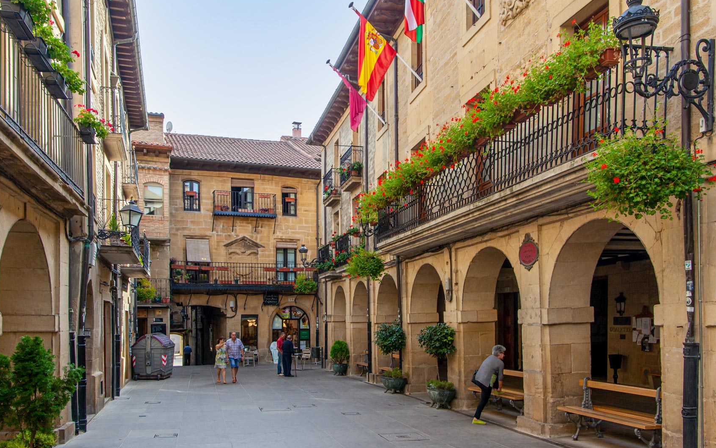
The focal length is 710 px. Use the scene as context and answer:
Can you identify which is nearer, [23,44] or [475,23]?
[23,44]

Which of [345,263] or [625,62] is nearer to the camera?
[625,62]

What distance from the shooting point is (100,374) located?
49.2 feet

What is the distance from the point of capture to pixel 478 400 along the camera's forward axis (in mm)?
14452

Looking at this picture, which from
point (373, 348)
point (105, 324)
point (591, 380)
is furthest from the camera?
point (373, 348)

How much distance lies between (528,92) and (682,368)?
4.05 metres

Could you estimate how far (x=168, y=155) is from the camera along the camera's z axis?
3237cm

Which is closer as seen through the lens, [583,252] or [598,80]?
[598,80]

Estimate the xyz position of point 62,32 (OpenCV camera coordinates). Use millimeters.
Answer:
(-5204, -3362, 12302)

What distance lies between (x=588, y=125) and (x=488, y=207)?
2.56m

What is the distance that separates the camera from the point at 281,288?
3326 centimetres

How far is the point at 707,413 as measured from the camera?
24.4 feet

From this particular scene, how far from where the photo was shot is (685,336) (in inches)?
308

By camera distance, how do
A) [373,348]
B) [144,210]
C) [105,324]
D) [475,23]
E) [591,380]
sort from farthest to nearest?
[144,210] → [373,348] → [105,324] → [475,23] → [591,380]

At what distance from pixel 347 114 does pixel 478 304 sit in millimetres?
13512

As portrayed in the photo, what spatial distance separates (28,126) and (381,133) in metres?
13.3

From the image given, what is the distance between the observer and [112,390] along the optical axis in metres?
17.5

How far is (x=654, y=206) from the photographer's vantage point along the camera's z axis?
280 inches

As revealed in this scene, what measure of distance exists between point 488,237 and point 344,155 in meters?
12.3

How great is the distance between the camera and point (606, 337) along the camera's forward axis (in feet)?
54.9

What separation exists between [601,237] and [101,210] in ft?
36.2

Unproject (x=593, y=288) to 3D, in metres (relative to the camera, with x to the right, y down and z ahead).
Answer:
(5.82, 1.59, 17.54)

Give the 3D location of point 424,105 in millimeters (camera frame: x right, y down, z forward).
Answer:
(1610, -2859, 16964)
